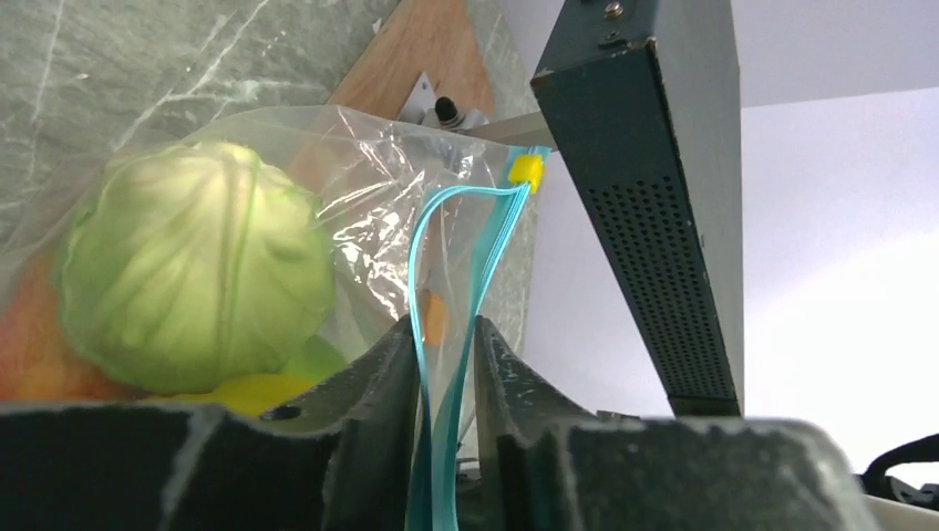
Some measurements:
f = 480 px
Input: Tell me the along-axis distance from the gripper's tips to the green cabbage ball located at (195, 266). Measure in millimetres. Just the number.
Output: 46
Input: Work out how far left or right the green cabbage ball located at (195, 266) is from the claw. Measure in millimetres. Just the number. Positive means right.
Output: -110
